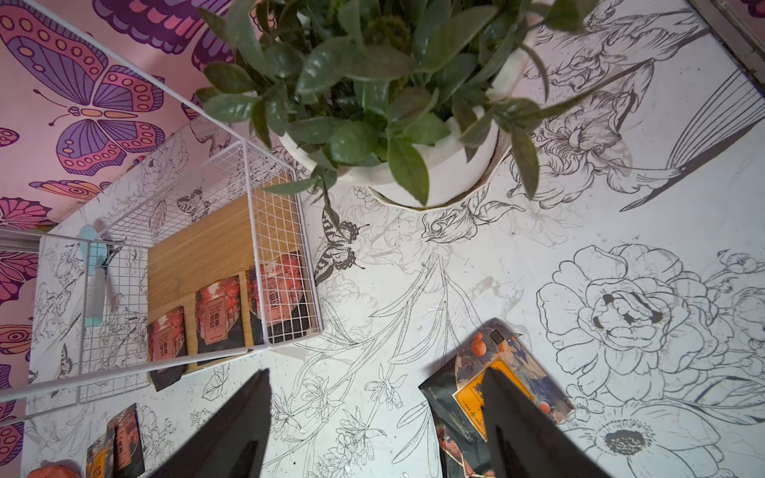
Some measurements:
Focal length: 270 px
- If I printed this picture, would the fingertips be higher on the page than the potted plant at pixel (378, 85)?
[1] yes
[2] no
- 2
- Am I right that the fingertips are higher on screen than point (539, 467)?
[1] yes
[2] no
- 1
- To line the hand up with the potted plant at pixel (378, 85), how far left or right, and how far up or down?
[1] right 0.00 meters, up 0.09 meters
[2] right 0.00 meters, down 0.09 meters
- 1
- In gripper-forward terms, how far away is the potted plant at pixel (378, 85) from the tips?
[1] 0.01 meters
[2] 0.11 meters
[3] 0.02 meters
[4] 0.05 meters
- 4
